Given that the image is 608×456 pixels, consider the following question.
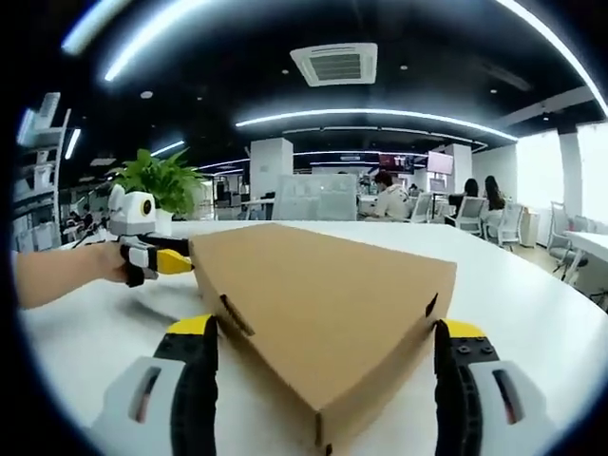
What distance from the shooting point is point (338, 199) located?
1026mm

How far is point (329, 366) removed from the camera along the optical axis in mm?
62

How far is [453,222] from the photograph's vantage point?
2275mm

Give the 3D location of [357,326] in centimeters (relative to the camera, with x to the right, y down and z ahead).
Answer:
(1.8, 4.4, 8.3)

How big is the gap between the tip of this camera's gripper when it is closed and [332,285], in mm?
24

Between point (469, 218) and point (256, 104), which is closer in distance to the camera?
point (469, 218)

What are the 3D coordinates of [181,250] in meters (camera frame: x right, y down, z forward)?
(-0.222, 0.030, 0.267)

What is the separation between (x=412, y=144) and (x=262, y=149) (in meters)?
4.534

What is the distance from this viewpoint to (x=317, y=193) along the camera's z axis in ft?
3.446

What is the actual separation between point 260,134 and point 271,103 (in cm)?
185.6

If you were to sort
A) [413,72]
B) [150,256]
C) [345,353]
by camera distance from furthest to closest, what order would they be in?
1. [413,72]
2. [150,256]
3. [345,353]

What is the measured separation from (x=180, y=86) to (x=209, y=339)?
11.063ft

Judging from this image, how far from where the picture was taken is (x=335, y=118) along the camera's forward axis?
401.4 cm

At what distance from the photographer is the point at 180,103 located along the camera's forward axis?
219.5 cm

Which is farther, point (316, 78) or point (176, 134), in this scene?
point (176, 134)

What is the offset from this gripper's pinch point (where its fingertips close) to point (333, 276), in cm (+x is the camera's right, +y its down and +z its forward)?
(-0.2, -2.5, 0.2)

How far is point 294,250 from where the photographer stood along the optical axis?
7.21 inches

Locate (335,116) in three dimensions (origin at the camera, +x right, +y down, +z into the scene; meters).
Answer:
(0.370, -2.564, 3.914)

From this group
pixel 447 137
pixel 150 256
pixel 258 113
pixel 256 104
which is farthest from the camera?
pixel 447 137

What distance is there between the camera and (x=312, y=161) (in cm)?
562.0

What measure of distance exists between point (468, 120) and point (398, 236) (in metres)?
4.629

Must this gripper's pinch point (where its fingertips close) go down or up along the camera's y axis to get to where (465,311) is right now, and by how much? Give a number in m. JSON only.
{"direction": "down", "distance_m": 0.053}

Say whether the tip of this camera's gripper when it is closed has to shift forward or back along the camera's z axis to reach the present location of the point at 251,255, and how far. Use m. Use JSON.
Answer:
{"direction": "forward", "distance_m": 0.046}

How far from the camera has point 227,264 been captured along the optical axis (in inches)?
5.92

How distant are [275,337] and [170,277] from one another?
369 mm

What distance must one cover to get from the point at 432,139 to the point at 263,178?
5074mm

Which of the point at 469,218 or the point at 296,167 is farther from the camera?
the point at 296,167
